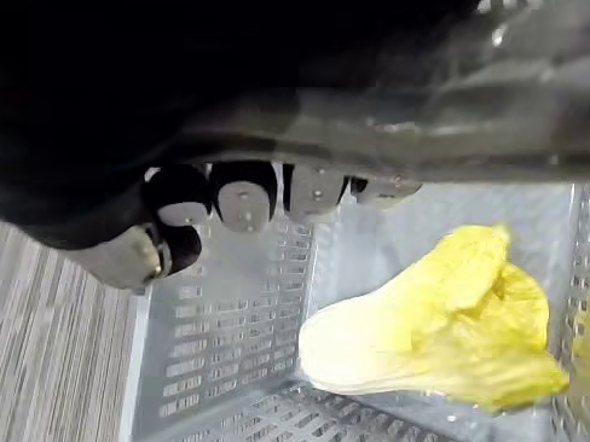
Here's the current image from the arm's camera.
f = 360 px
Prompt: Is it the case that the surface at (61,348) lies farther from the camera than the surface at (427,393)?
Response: Yes

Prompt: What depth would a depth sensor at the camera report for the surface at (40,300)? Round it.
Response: 69 centimeters

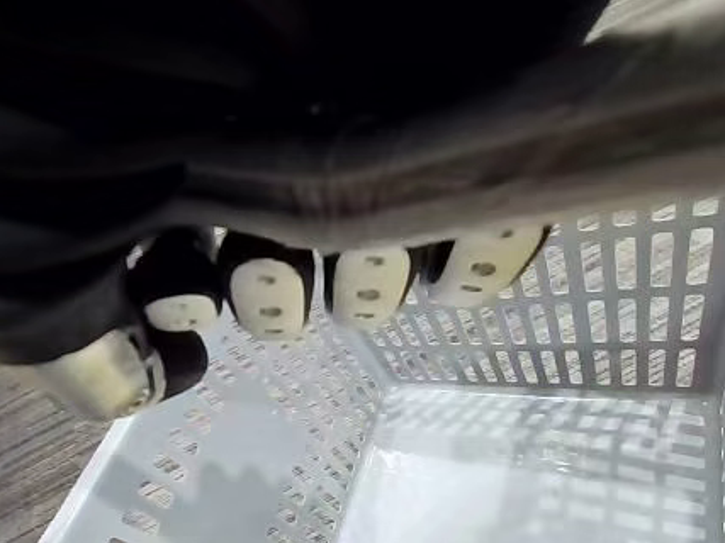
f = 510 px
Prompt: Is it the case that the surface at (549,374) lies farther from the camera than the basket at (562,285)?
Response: Yes

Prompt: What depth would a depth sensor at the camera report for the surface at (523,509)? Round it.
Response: 30 centimeters

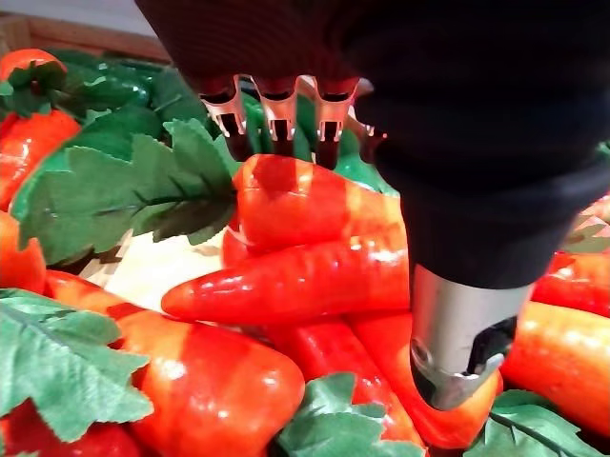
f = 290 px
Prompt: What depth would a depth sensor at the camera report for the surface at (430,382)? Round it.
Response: 7 centimeters

